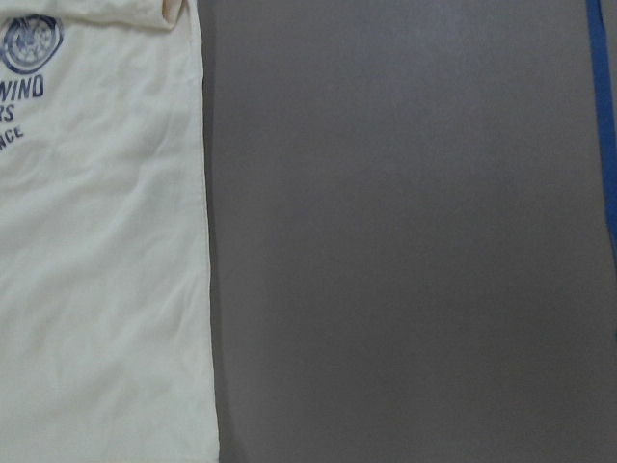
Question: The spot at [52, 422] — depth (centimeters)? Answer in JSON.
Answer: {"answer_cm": 27.2}

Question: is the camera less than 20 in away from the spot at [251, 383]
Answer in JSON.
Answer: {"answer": true}

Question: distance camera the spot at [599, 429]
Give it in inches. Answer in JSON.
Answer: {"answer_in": 9.4}

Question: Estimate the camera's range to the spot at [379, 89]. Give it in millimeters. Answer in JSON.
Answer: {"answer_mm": 285}

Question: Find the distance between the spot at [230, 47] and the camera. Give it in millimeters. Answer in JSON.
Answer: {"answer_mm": 301}

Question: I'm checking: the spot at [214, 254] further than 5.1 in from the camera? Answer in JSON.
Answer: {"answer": true}

